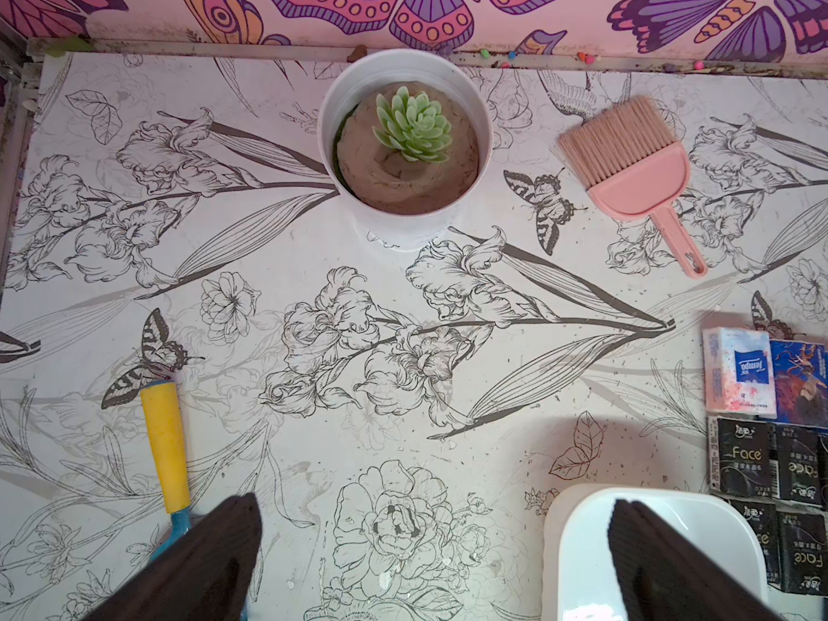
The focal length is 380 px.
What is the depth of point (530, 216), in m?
0.396
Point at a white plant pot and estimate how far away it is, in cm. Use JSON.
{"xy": [385, 67], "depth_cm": 29.7}
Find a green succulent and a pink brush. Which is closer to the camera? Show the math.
Green succulent: at (415, 132), depth ≈ 27.0 cm
Pink brush: at (624, 151), depth ≈ 40.8 cm
Comparison: 27.0 < 40.8
Closer to the camera: green succulent
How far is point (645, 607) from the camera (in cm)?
8.4
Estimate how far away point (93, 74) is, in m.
0.391
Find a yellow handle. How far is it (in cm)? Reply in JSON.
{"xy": [158, 393], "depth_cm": 32.0}
